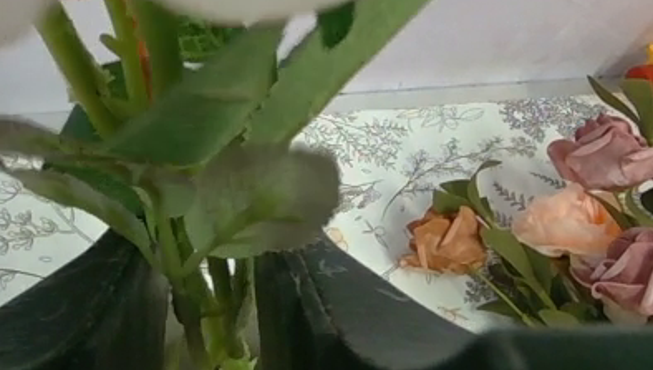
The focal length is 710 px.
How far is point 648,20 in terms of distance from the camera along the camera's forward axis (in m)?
0.525

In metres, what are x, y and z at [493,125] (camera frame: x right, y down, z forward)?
(0.113, -0.043, 0.515)

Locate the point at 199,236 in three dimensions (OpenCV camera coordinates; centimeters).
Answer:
(-1.9, 0.7, 10.3)

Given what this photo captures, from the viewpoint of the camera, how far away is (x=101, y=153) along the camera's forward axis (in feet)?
0.302

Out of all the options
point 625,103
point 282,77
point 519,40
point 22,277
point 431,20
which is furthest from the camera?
point 519,40

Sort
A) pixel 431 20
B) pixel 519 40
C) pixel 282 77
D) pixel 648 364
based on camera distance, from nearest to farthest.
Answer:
pixel 648 364 → pixel 282 77 → pixel 431 20 → pixel 519 40

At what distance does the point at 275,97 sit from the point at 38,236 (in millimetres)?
357

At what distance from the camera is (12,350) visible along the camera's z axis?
0.065 m

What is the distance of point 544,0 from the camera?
0.479 metres

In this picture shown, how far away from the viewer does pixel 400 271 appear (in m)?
0.439

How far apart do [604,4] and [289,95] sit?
0.459 meters

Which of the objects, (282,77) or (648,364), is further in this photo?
(282,77)

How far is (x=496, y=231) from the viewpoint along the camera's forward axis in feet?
1.341

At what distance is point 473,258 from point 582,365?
15.06 inches

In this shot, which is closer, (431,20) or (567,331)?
(567,331)

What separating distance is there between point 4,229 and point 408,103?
0.282 metres

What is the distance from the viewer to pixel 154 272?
11.6 cm

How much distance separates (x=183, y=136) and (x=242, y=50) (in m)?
0.016

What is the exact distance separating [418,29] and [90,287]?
0.410 meters

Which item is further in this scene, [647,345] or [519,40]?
[519,40]

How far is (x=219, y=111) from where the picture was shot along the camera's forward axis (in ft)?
0.286

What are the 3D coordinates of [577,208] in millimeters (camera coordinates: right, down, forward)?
(133, 11, 410)

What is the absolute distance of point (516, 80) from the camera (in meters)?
0.542
